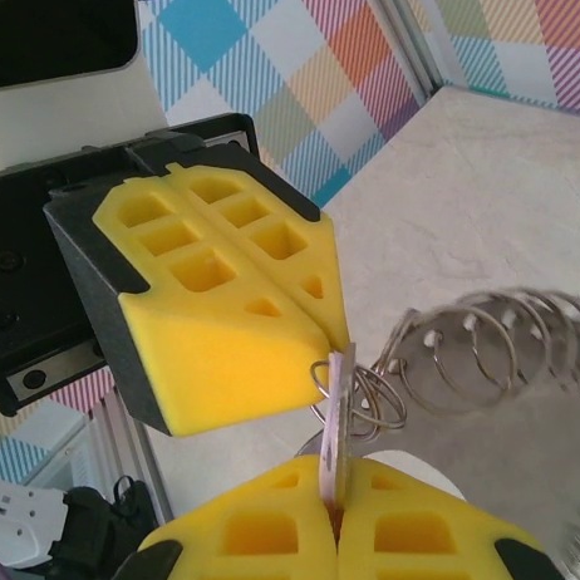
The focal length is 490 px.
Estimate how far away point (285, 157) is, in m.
0.788
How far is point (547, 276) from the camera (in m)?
0.513
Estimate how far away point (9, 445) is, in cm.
77.6
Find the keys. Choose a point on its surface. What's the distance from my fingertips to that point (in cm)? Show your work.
Where the fingertips would meet: at (335, 486), depth ≈ 9.3 cm
Keys: at (337, 431), depth ≈ 7.1 cm
Ahead = object depth − fingertip depth = 7.1 − 9.3 = -2.2 cm
Right of the fingertips ≈ 0.0 cm
Down from the fingertips ≈ -1.6 cm
Straight-line distance = √(ahead² + right² + down²) = √((-2.2)² + 0.0² + (-1.6)²) = 2.7 cm
